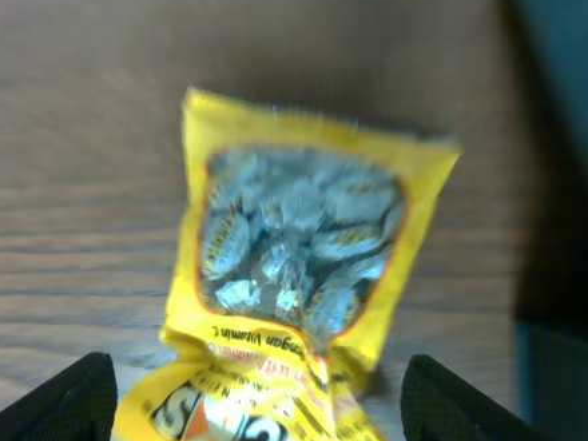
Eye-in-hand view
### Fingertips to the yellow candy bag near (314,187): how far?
Distance is 7.8 centimeters.

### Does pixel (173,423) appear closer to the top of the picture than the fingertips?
No.

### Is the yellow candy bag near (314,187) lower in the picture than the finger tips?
No.

